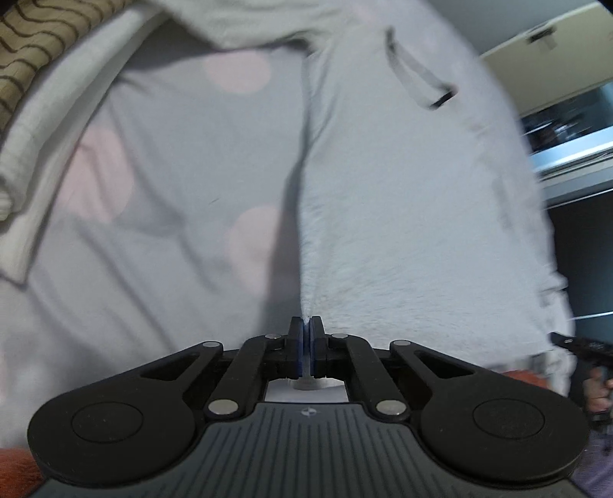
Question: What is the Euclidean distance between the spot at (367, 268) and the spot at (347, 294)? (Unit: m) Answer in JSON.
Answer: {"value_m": 0.033}

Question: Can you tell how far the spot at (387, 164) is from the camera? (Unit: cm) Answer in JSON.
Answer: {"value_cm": 29.8}

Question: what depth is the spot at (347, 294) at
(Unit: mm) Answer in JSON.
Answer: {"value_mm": 224}

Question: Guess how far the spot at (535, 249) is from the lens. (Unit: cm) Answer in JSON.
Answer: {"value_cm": 62.3}

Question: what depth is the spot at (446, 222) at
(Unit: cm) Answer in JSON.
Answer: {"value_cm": 34.3}

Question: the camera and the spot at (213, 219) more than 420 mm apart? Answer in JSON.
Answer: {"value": false}

